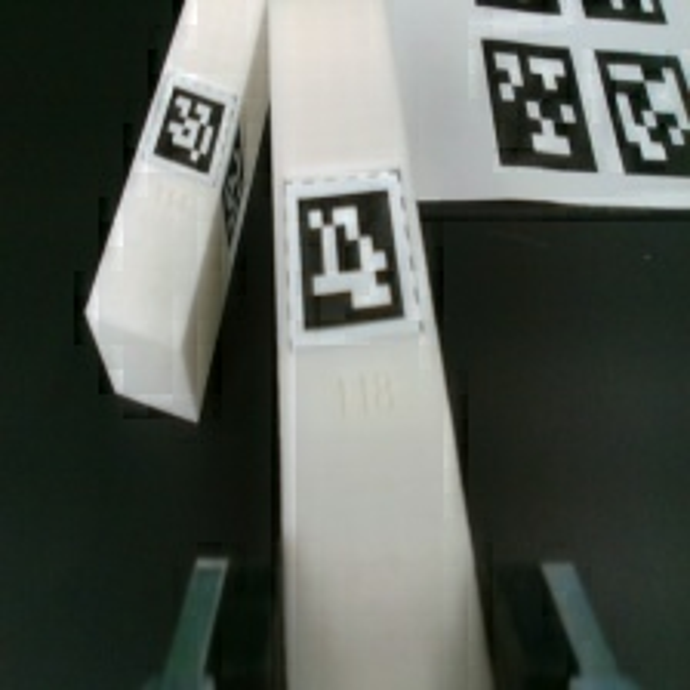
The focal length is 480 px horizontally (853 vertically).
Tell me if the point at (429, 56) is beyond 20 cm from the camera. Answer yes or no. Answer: Yes
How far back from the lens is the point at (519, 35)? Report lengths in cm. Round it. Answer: About 25 cm
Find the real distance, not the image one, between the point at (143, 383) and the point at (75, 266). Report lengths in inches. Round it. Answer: About 2 in
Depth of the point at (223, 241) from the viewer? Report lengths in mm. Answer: About 181 mm
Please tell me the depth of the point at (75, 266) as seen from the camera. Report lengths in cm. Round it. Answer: About 19 cm
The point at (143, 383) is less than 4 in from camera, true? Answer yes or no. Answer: No
